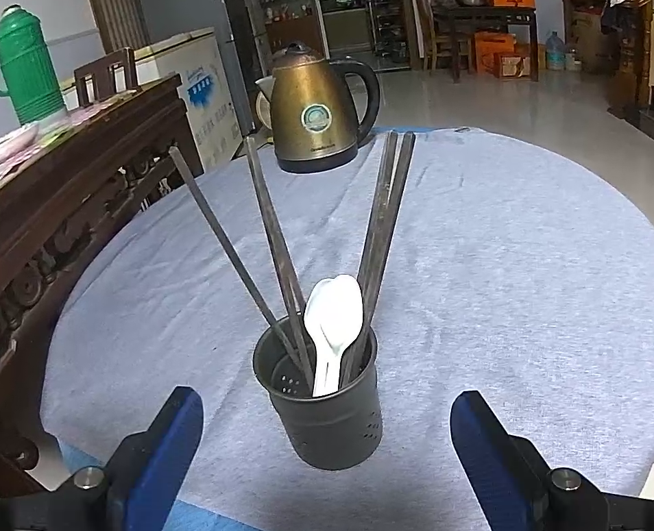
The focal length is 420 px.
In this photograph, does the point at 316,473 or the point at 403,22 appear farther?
the point at 403,22

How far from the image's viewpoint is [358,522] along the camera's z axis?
0.250 m

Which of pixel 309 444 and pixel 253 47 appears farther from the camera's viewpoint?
pixel 253 47

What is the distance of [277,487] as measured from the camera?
282 millimetres

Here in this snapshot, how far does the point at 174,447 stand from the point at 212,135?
2.372 meters

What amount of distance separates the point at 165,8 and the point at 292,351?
304.6 centimetres

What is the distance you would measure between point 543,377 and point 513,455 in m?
0.287

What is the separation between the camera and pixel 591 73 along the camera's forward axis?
3612 millimetres

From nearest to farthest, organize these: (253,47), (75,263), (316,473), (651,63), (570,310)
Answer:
(316,473)
(570,310)
(75,263)
(651,63)
(253,47)

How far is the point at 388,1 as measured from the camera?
13.379 feet

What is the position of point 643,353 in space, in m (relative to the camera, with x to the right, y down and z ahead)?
(0.299, 0.079, 0.309)

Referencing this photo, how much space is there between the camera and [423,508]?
25.1 centimetres

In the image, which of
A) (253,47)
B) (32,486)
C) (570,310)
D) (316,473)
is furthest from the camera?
(253,47)

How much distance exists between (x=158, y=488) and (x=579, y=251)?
50.6 centimetres

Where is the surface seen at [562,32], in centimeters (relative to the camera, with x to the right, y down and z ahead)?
(265.4, -266.2, 368.6)

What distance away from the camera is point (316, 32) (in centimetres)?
408.2

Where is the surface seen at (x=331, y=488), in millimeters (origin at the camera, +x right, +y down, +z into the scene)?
(4, 162, 276)

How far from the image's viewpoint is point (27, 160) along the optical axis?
527 mm

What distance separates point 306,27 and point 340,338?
459.7cm

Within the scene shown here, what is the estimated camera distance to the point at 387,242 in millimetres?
258

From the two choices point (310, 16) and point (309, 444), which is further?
point (310, 16)

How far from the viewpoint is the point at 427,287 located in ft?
1.448

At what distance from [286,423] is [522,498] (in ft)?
0.717
